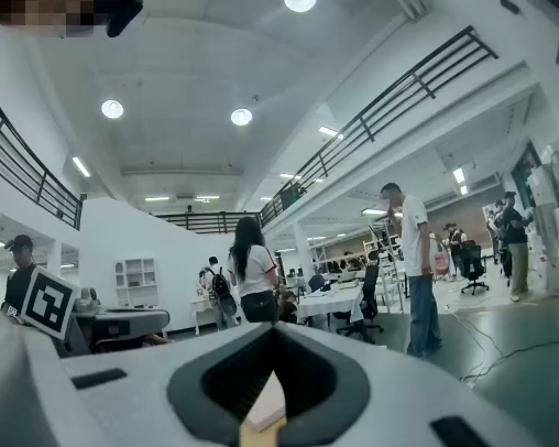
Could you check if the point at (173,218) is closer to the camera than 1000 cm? Yes
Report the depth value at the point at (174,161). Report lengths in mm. Approx. 5138 mm
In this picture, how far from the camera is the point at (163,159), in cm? Approx. 488.9 cm
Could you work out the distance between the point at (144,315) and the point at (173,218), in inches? Approx. 227.1 in
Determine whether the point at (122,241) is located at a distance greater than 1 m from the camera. Yes
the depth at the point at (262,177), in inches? Approx. 241.4 in
